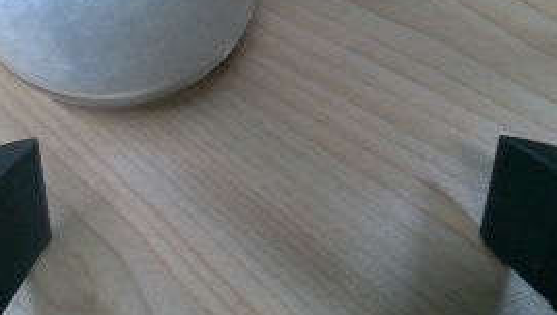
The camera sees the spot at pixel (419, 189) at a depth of 0.11 metres.
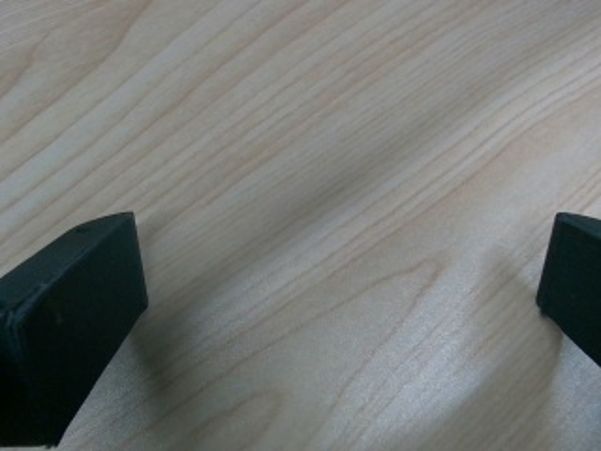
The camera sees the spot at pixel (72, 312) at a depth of 0.07 metres.
